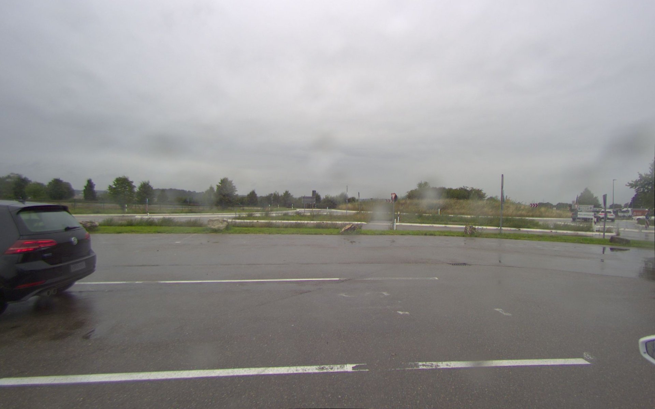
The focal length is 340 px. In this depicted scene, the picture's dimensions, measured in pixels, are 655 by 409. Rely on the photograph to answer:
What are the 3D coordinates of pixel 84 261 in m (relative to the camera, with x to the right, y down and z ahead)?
(-3.41, 0.73, 4.67)

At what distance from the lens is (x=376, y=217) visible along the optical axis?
39133 millimetres

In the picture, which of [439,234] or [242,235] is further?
[439,234]

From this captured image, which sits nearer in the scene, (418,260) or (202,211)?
(418,260)

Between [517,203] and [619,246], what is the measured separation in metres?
40.4

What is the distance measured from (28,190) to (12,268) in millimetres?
95692

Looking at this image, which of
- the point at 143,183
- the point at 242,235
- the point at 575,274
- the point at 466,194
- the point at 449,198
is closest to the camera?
the point at 575,274

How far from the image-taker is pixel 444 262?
8516 millimetres

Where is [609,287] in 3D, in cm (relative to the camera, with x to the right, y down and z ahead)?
(522, 145, 627)

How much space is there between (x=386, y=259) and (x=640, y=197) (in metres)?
17.4

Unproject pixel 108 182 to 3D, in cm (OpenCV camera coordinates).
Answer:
(-2957, -317, 4486)

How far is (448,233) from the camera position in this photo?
14.9 meters

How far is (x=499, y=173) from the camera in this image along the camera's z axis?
52.6ft

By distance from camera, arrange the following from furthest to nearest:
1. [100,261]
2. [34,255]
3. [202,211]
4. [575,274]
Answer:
1. [202,211]
2. [575,274]
3. [100,261]
4. [34,255]

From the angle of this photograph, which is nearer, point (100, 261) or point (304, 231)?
point (100, 261)

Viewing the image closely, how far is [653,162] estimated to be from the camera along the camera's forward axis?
16.7 meters

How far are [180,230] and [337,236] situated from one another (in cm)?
687

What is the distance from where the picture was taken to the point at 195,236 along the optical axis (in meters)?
12.4

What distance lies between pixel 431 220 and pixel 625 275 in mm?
27290

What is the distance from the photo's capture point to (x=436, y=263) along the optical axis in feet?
27.6

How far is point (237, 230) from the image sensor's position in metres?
14.8

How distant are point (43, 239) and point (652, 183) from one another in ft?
80.7

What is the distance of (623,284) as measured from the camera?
6373 millimetres
